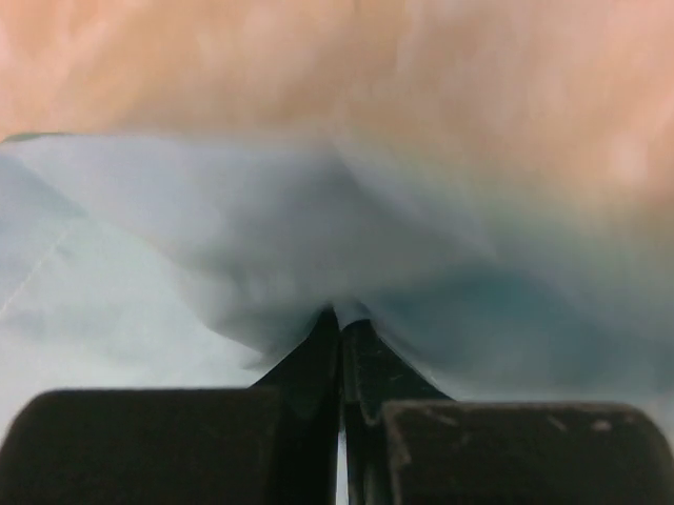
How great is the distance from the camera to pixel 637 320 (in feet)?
0.502

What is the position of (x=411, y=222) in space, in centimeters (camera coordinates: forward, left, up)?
(15.2, -2.5, 1.0)

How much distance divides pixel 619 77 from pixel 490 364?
0.341 feet

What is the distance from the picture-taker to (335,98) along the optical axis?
0.493 feet

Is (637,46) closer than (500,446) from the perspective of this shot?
No

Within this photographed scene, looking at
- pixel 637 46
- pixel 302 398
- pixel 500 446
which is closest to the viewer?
pixel 500 446

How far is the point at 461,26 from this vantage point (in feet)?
0.473

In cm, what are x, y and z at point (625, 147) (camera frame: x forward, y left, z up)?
(14.7, -9.5, 3.4)

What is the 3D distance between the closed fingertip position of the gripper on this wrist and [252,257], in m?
0.037

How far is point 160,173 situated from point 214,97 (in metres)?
0.032

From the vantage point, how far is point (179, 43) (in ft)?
0.496

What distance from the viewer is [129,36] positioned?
0.152m

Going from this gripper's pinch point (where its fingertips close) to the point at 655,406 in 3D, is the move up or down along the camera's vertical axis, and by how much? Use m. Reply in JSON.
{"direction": "down", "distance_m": 0.035}

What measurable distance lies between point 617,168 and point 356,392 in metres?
0.124

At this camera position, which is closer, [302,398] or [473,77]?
[302,398]

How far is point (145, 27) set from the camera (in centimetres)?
15.1

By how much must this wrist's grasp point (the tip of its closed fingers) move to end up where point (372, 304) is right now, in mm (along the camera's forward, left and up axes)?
(8, -10, 1)

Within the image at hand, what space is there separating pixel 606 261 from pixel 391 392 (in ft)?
0.365

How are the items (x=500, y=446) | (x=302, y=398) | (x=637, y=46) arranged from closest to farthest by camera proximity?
(x=500, y=446)
(x=302, y=398)
(x=637, y=46)

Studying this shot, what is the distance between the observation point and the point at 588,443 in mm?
31

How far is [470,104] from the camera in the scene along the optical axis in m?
0.148

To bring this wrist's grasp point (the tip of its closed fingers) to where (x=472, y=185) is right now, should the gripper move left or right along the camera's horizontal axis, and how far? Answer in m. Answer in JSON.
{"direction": "right", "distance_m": 0.043}

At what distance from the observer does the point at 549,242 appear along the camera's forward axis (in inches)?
5.97

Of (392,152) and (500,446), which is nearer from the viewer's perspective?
(500,446)

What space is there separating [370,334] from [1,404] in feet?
0.509

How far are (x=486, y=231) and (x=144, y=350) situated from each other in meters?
0.128

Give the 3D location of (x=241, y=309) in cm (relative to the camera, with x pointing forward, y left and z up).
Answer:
(16.2, 3.4, -2.0)
